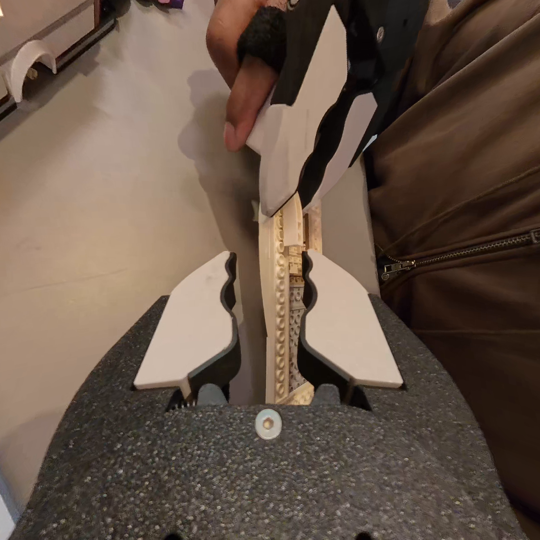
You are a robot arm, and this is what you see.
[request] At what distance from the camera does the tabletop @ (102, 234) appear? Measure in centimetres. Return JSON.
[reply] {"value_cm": 12.6}
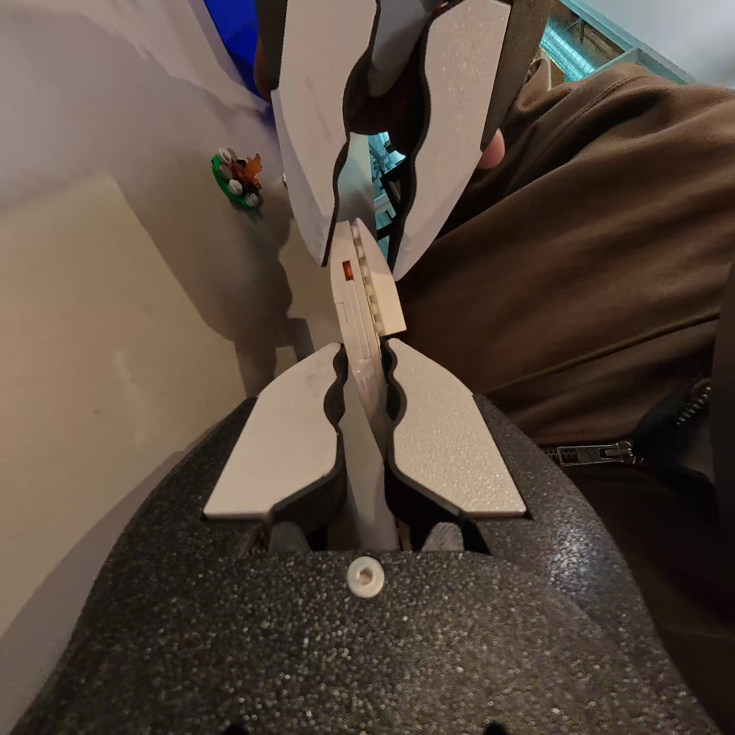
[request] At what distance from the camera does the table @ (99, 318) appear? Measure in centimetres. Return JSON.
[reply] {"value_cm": 10.1}
